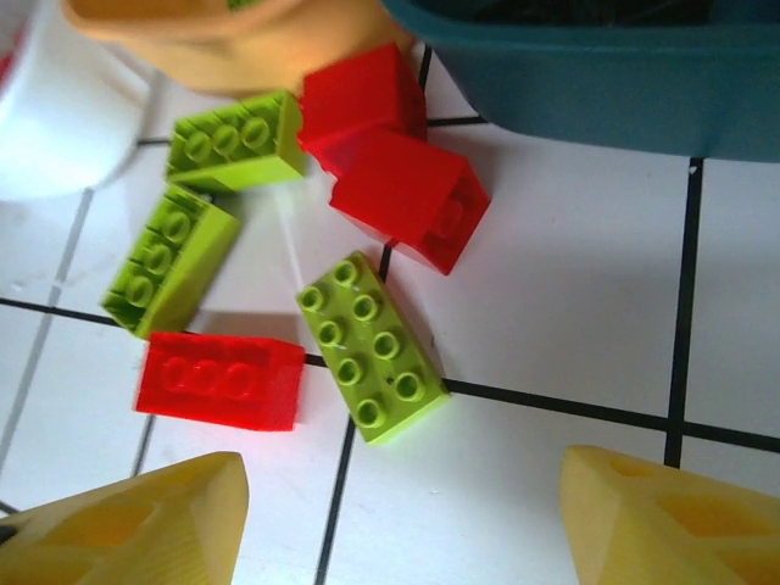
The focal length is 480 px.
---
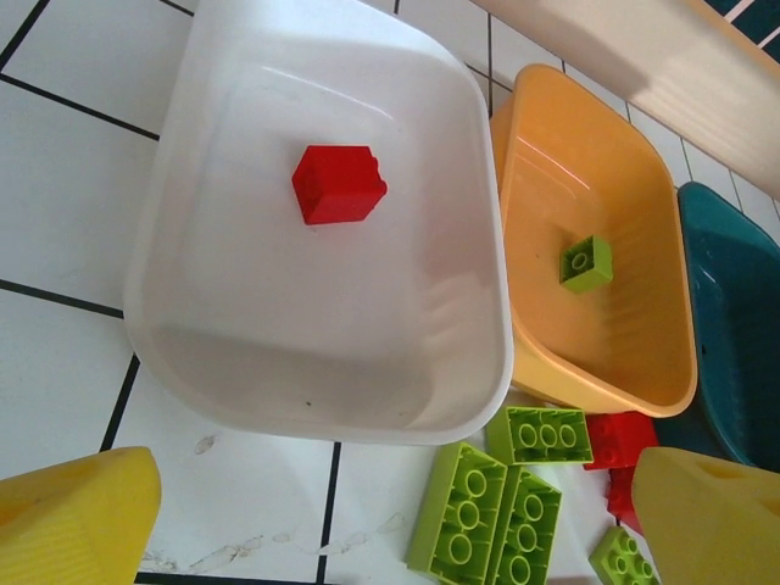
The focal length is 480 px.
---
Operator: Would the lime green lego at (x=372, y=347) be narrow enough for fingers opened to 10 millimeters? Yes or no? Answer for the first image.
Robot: No
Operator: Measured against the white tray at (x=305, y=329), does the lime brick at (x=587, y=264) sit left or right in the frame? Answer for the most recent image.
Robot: right
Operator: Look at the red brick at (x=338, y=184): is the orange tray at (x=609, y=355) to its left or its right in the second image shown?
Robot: right
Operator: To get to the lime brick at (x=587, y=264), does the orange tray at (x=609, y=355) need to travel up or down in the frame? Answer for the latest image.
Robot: up
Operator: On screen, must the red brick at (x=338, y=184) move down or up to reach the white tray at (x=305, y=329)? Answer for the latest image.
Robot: down
